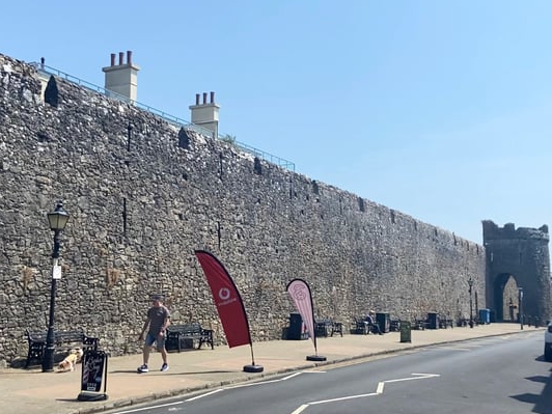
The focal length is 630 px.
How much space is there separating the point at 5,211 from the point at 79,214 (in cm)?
231

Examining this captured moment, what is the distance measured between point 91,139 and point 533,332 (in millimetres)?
32902

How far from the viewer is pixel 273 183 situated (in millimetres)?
25767

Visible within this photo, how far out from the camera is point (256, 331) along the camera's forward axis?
76.8 feet

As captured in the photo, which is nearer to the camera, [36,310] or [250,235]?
[36,310]

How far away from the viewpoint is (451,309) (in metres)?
45.2

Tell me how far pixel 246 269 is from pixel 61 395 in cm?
1327

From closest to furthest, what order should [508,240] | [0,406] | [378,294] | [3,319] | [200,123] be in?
[0,406], [3,319], [200,123], [378,294], [508,240]

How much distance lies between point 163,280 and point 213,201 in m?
3.81

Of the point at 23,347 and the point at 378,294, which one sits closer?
the point at 23,347

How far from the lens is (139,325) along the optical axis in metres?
17.7

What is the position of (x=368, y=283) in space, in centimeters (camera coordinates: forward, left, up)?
(3351, -495, -409)

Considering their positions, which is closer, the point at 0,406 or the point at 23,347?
the point at 0,406

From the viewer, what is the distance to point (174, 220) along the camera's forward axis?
64.6ft

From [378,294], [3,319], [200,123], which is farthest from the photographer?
[378,294]

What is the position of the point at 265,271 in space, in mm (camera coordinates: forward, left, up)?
(24454, 421, -2495)

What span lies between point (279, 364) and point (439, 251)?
31.1m

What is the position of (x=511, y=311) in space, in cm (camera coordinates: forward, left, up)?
(6053, -2268, -1012)

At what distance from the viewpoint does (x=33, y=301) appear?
14650mm

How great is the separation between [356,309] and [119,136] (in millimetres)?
17872

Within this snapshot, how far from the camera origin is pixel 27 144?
48.8ft

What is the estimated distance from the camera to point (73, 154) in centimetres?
1613

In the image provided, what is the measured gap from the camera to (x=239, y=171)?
23.3 meters
